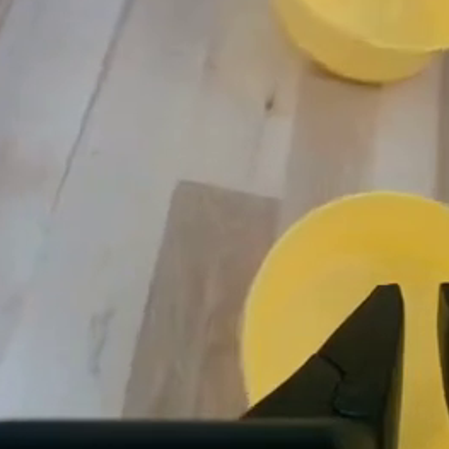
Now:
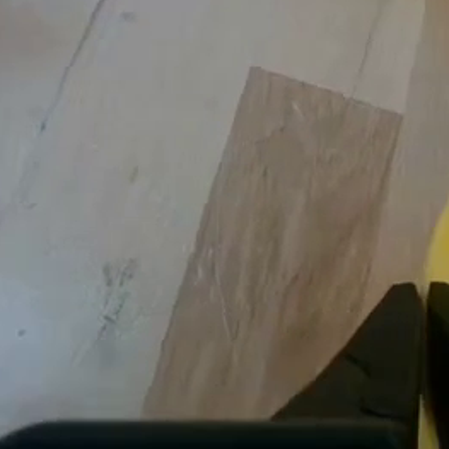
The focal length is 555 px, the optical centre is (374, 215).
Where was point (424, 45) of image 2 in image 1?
[293, 150]
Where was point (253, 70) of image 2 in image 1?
[179, 183]
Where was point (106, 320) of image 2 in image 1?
[95, 349]
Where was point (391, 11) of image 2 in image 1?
[269, 130]
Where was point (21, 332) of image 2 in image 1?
[42, 362]
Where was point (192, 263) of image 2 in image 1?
[147, 309]
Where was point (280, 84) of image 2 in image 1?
[197, 188]
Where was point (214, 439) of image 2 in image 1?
on the gripper
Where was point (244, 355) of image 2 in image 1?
[185, 363]
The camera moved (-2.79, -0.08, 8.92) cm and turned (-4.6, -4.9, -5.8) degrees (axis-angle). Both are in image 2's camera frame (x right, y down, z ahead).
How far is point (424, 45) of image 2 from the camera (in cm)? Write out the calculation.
Same point in image 1: (293, 150)
Lens distortion: small
Without the rotation = (293, 150) rotated by (4.6, 4.9, 5.8) degrees = (349, 100)
Shift in x = 349 − 424 = -75 px
Pixels from centre = 349 − 374 = -25 px
Depth = (focal length × move right − pixels from centre × move ahead) / shift = (555 × (-2.79) − (-25) × 8.92) / (-75) = (-1548.45 − (-223)) / (-75) = -1325.45 / (-75) = 17.7 cm
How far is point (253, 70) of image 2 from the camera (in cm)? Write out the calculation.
Same point in image 1: (179, 183)
Lens distortion: small
Without the rotation = (179, 183) rotated by (4.6, 4.9, 5.8) degrees = (236, 123)
Shift in y = 123 − 70 = 53 px
Pixels from centre = 123 − 215 = -92 px
Depth = (focal length × move down − pixels from centre × move ahead) / shift = (555 × (-0.08) − (-92) × 8.92) / 53 = (-44.4 − (-820.64)) / 53 = 776.24 / 53 = 14.6 cm
